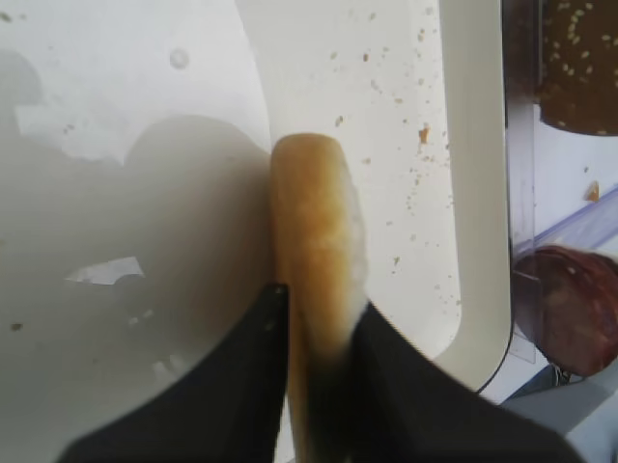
[INFO] end effector tip to the tray at <473, 193> distance (centimetres): 13.0
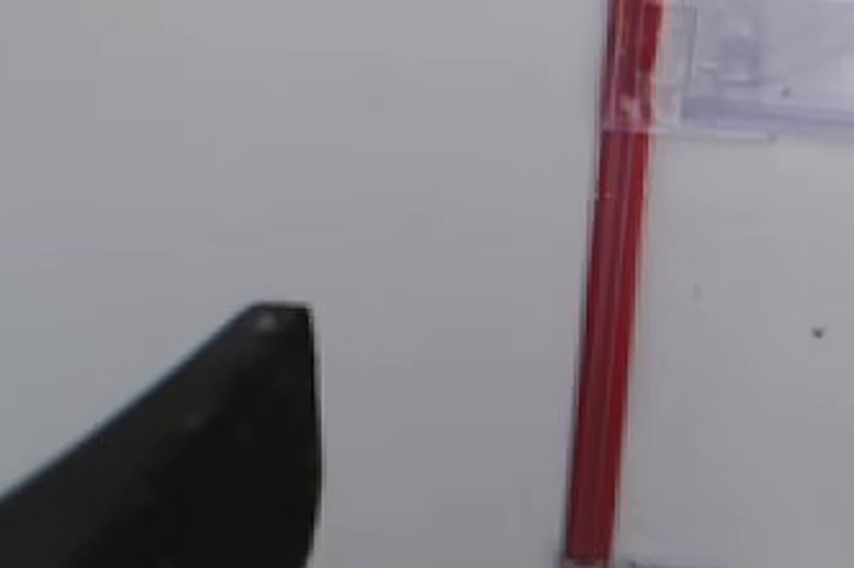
[INFO] end effector tip to the red strip at <634, 163> distance (centimetres): 14.6
